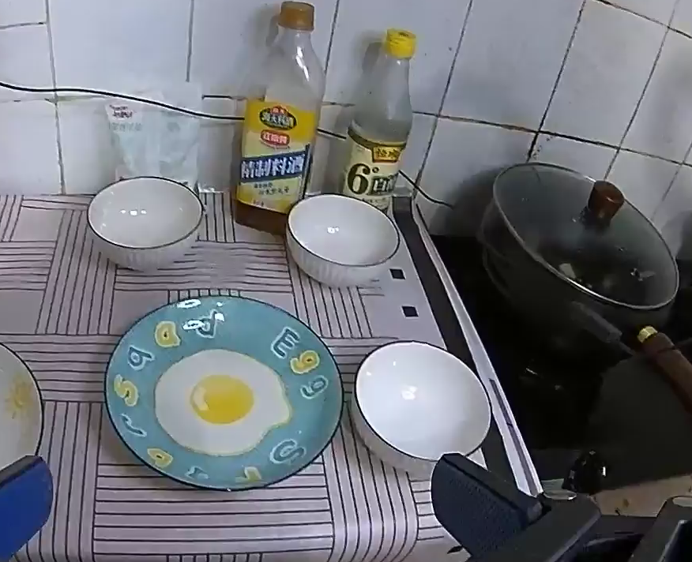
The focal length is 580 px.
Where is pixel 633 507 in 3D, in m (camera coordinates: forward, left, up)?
(0.684, -0.402, -0.290)

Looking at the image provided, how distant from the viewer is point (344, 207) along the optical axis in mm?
652

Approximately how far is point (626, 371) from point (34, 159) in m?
0.799

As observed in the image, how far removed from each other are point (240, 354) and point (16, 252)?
0.280 metres

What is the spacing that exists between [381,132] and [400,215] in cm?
16.9

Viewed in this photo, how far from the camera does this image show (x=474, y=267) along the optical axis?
30.53 inches

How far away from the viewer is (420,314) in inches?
24.84

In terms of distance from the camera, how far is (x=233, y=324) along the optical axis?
534mm

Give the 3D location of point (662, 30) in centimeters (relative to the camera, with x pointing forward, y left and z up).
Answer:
(67.1, -45.0, 34.6)

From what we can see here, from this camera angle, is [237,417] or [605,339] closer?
[237,417]

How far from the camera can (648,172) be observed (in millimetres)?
850

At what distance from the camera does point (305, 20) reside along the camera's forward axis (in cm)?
52.6

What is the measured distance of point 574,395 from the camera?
2.189ft

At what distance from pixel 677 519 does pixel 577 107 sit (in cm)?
76.2

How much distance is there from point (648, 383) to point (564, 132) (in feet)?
1.174

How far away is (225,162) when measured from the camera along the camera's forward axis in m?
0.687

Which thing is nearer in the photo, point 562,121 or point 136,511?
point 136,511

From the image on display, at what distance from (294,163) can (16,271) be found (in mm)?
316

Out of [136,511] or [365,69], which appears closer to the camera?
[136,511]

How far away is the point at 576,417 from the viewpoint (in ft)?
2.125

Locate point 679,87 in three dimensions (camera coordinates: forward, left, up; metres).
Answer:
(0.744, -0.512, 0.294)

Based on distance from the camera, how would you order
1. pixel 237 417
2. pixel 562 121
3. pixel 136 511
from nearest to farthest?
pixel 136 511 → pixel 237 417 → pixel 562 121

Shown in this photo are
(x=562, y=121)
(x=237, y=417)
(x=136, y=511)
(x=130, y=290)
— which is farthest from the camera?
(x=562, y=121)
